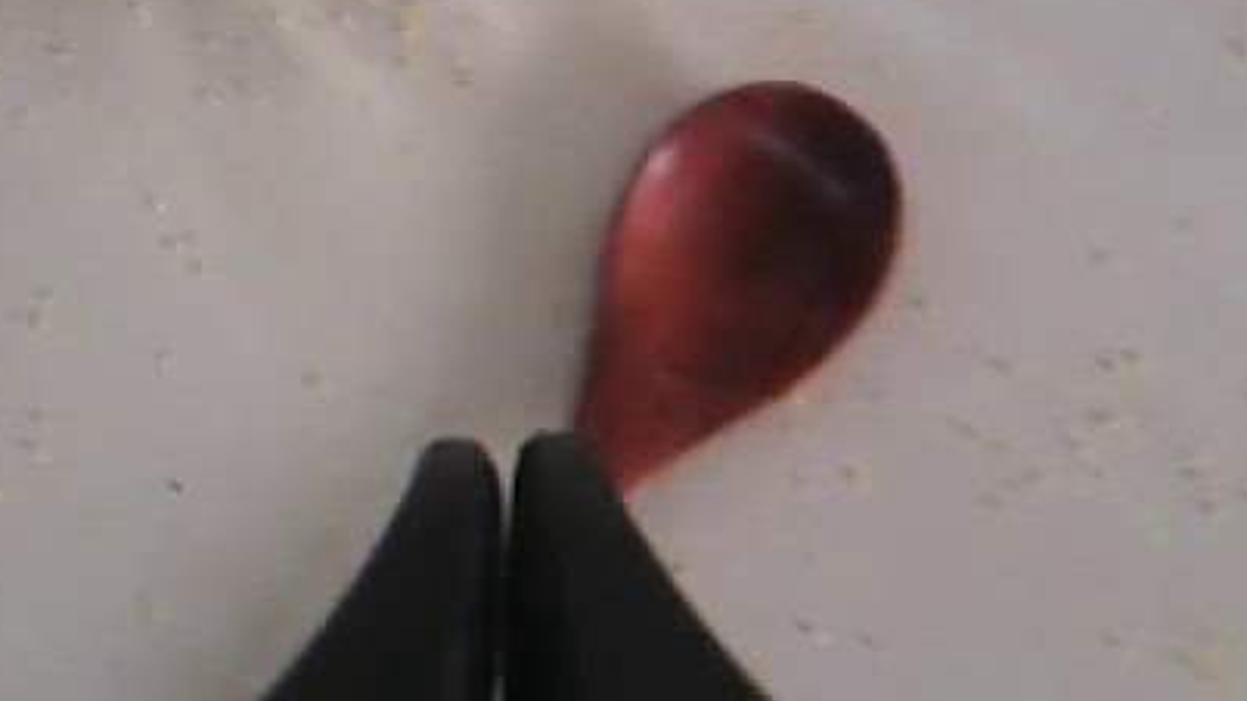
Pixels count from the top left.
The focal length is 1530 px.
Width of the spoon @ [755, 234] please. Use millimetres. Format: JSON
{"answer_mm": 43}
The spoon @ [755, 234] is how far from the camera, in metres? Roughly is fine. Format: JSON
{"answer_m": 0.25}
